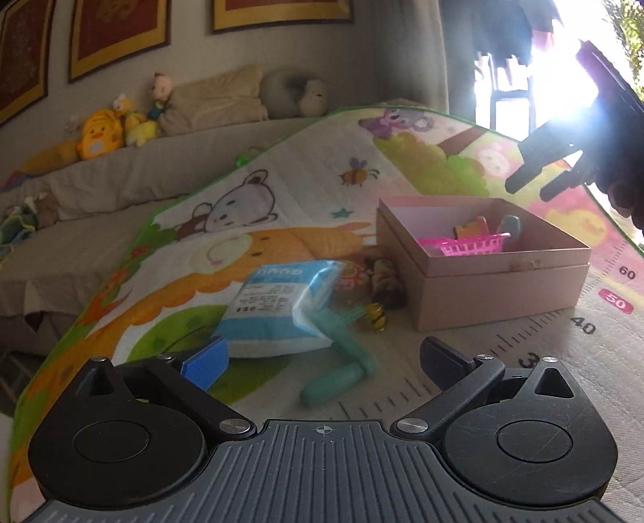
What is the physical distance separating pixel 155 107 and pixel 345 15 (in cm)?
101.4

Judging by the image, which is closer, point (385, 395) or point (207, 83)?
point (385, 395)

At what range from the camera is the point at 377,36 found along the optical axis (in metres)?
1.074

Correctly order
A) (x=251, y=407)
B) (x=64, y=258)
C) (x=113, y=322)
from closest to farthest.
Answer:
(x=251, y=407) < (x=113, y=322) < (x=64, y=258)

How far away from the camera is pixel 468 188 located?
1.718ft

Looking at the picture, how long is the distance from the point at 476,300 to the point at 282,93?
4.043 ft

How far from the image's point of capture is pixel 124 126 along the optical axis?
115.2 centimetres

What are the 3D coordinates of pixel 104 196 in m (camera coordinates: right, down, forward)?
(-1.026, -0.324, 1.122)

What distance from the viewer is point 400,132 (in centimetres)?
60.2

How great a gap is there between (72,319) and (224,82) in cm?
113.5

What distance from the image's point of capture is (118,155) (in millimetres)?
1073

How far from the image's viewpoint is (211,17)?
3.357 ft

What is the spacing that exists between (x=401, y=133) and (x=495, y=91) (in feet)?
9.750

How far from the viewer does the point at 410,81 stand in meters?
0.882

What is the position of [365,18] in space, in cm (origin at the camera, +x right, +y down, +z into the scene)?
(21.4, -121.7, 110.2)

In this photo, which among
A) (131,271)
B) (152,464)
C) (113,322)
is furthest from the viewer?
(131,271)

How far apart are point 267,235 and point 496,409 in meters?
0.441

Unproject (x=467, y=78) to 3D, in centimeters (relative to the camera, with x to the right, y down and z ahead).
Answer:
(59.6, -76.6, 95.2)

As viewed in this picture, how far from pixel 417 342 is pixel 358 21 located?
5.046 ft

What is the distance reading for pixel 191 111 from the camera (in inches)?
42.19

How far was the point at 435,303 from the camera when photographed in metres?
0.226

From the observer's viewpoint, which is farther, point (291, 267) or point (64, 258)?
point (64, 258)
